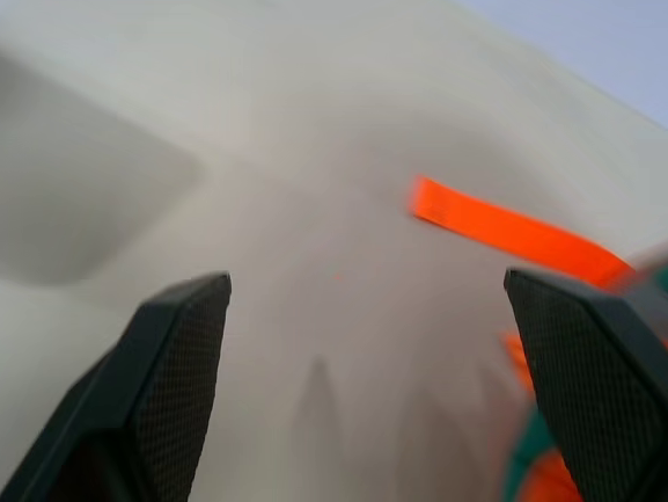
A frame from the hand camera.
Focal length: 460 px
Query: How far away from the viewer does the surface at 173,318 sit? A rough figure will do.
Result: About 7 cm
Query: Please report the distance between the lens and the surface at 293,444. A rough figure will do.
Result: About 14 cm
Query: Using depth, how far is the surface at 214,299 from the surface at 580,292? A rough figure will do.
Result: About 7 cm
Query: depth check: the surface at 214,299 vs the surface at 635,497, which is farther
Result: The surface at 214,299
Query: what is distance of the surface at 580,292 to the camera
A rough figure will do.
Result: About 7 cm
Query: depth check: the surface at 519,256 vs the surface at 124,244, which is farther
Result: The surface at 519,256
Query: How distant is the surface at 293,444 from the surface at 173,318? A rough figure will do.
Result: About 9 cm
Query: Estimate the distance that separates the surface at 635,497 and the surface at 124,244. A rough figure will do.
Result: About 15 cm
